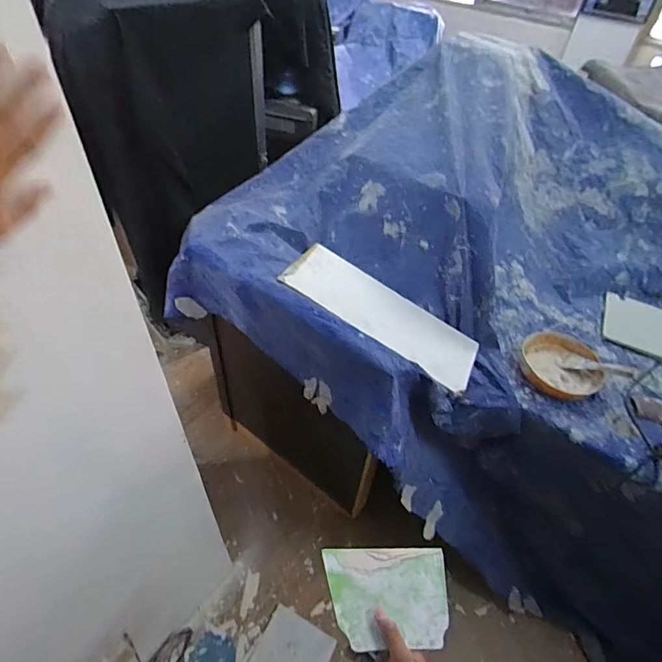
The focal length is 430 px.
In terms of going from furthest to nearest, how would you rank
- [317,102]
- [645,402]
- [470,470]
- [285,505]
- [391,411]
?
[317,102]
[285,505]
[470,470]
[645,402]
[391,411]

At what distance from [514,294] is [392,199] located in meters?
0.467

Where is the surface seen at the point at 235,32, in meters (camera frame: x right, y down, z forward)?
(-0.299, -0.929, 1.335)

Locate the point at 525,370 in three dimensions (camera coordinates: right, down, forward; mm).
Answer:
(507, 102, 1119)

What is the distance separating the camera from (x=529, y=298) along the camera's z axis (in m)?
1.310

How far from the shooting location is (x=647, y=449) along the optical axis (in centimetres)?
99.1

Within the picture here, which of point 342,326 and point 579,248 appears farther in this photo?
point 579,248

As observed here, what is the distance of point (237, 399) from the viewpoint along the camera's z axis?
1.796m

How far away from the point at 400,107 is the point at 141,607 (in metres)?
1.801

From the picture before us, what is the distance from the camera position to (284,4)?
164.0 cm

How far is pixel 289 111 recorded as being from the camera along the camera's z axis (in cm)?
194.8

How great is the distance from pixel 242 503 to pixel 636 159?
1.799m

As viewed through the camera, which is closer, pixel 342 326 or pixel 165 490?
pixel 342 326

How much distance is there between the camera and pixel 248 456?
179.2cm

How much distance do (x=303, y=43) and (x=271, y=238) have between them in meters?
1.068

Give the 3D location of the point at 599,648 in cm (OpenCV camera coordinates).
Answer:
(87.2, 103.3, 139.7)

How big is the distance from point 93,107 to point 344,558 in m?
1.494

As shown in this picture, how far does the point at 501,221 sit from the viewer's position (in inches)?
53.20

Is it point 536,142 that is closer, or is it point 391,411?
point 391,411

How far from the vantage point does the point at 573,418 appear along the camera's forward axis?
3.408 ft

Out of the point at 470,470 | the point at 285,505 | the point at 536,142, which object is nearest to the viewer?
the point at 470,470

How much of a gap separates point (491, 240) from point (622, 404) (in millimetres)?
528

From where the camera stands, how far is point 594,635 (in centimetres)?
139.7
